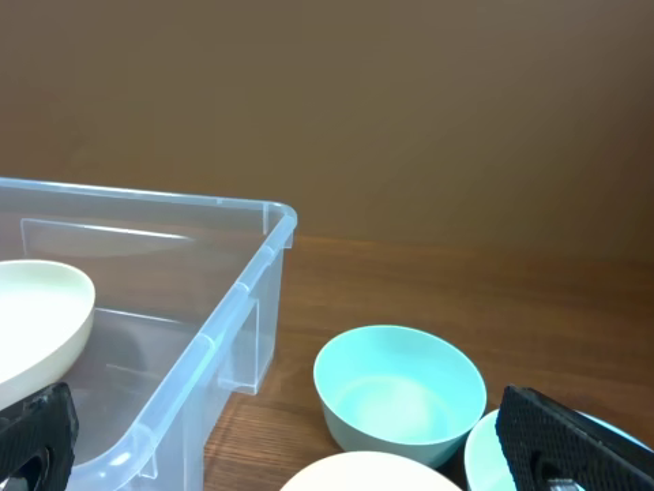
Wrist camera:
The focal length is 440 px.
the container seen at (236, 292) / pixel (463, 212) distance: 17.3 inches
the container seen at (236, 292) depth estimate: 9.7 inches
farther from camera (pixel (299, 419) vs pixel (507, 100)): pixel (507, 100)
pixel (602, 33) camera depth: 20.0 inches
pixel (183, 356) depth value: 7.6 inches
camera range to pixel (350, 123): 22.5 inches
